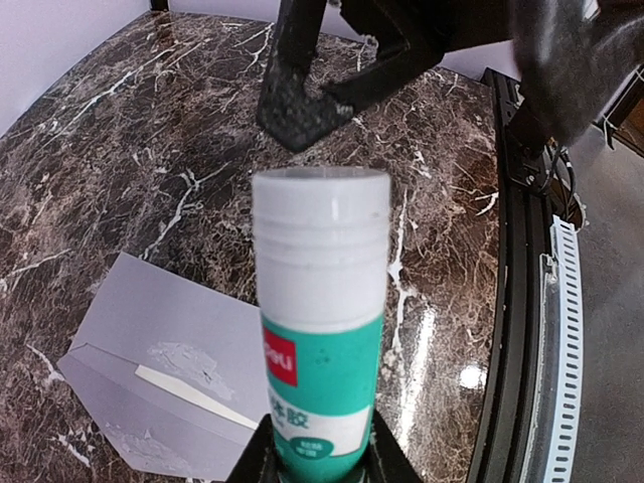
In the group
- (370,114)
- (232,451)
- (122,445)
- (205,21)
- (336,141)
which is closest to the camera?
(122,445)

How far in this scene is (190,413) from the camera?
23.6cm

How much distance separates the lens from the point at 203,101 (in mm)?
414

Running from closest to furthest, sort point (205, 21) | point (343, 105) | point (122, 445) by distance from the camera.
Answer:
point (343, 105)
point (122, 445)
point (205, 21)

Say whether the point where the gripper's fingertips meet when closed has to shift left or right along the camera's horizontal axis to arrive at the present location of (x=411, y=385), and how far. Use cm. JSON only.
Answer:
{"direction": "right", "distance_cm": 7.9}

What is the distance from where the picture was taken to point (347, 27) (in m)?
0.553

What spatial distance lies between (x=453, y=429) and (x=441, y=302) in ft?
0.384

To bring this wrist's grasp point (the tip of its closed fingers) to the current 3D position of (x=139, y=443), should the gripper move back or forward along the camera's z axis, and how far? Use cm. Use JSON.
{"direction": "forward", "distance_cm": 10.8}

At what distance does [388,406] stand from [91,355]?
0.256m

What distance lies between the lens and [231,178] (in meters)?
0.353

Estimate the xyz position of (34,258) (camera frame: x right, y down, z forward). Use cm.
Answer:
(-29.4, 1.6, 28.2)

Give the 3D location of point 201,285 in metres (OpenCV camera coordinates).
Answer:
(-0.098, 0.037, 0.292)

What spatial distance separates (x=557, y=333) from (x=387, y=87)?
337 mm

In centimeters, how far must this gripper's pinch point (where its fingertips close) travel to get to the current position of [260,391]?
17.5

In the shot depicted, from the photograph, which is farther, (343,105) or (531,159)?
(531,159)

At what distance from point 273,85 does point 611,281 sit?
483 mm

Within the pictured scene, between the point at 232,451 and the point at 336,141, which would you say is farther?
the point at 336,141

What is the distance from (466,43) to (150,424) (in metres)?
0.301

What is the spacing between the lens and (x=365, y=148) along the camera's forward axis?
39.3 centimetres

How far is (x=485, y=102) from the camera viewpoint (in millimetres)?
484

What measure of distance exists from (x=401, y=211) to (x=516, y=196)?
171mm

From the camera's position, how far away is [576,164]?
17.21 inches

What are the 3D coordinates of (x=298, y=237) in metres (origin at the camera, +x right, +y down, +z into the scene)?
(-0.002, -0.001, 0.049)

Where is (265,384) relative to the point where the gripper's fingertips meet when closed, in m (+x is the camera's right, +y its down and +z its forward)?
(-0.040, 0.057, 0.162)

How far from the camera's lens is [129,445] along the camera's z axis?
196 mm

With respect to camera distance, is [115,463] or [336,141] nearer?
[115,463]

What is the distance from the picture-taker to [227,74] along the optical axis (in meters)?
0.448
